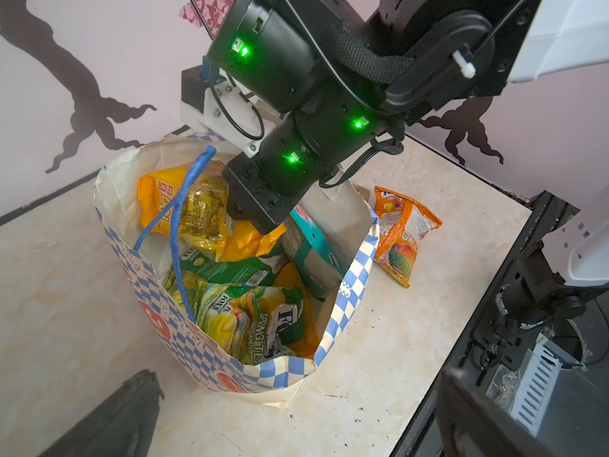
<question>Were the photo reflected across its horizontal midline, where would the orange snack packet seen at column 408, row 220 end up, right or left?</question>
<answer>right</answer>
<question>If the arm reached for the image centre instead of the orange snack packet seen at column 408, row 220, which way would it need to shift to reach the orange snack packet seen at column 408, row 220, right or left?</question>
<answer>right</answer>
